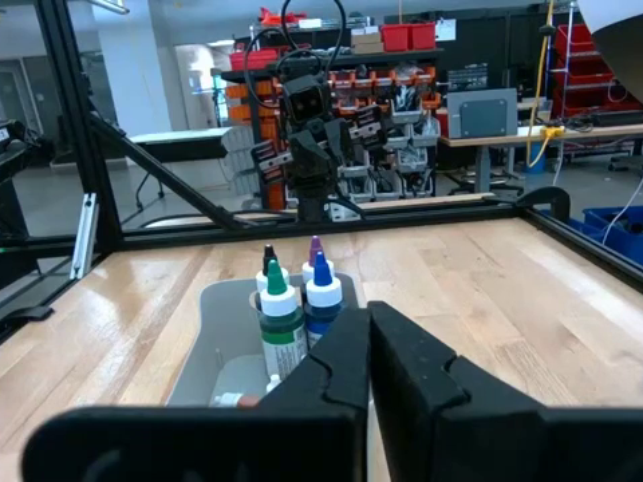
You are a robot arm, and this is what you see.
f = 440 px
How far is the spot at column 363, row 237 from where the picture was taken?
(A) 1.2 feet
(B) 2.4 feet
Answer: (B)
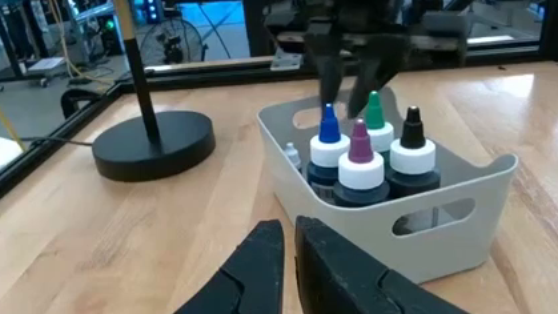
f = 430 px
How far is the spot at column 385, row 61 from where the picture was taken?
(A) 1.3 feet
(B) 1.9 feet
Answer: (A)
